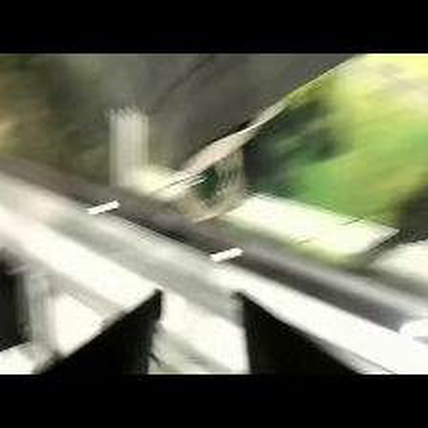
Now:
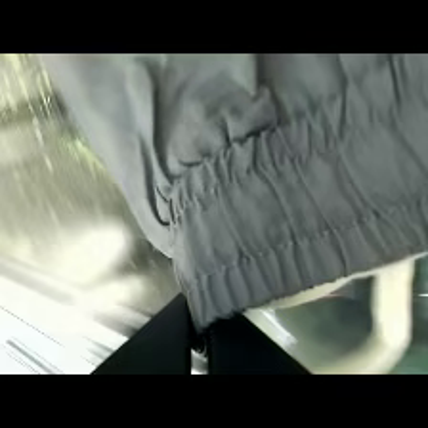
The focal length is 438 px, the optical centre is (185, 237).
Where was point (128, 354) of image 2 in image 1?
on the gripper
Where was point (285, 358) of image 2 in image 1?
on the gripper
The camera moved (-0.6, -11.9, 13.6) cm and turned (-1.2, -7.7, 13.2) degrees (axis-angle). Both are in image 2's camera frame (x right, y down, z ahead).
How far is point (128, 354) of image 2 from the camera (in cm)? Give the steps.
In image 1: it moves with the camera, so can't triangulate
Depth ≈ 13.9 cm
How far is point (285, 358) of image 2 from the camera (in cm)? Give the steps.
In image 1: it moves with the camera, so can't triangulate
Depth ≈ 12.9 cm
